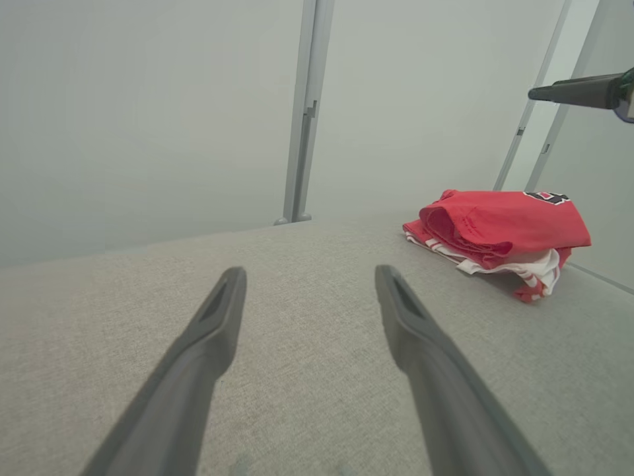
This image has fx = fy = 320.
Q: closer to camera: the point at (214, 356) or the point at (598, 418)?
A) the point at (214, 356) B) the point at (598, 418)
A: A) the point at (214, 356)
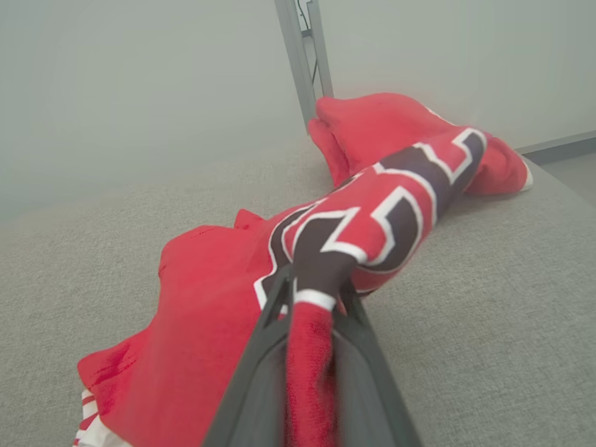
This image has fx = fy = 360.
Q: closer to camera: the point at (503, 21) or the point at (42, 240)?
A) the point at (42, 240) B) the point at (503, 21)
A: A) the point at (42, 240)
